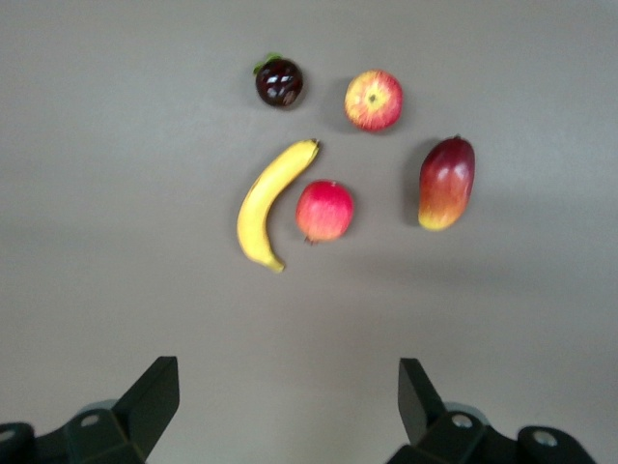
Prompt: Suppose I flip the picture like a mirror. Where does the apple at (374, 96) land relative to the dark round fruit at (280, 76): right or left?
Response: Left.

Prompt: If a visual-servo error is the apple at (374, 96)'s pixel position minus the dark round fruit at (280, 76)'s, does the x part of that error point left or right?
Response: Right.

